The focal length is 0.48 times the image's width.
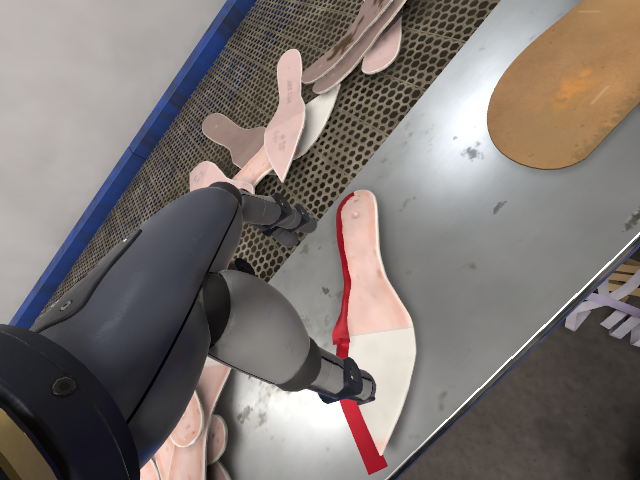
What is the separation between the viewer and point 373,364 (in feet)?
0.956

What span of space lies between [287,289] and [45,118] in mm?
692

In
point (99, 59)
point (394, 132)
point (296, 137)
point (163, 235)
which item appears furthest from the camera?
point (99, 59)

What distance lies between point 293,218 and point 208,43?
66.1cm

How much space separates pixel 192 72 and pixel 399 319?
0.681 m

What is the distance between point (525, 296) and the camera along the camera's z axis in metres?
0.247

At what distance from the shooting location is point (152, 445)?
0.071 m

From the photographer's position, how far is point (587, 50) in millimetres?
274

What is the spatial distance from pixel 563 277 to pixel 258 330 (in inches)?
9.68

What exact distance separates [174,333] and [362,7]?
519mm

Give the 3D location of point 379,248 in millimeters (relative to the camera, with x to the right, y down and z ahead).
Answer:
(59, 8, 314)

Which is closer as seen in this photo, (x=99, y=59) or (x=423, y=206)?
(x=423, y=206)

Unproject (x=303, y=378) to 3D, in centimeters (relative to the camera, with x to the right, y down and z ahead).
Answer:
(-0.6, 5.2, 11.8)

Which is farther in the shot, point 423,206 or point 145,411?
point 423,206

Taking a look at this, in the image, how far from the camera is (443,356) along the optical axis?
0.874 feet

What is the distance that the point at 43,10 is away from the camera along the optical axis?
22.86 inches

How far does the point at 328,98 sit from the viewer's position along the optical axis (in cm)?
43.3

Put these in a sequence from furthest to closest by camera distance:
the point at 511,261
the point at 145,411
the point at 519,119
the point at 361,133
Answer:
the point at 361,133
the point at 519,119
the point at 511,261
the point at 145,411

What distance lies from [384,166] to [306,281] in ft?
0.522

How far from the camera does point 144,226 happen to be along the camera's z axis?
109 millimetres

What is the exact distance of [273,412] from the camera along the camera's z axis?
0.340 meters

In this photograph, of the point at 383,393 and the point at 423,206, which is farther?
the point at 423,206

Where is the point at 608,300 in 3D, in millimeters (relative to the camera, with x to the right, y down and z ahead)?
(672, 141, 736)
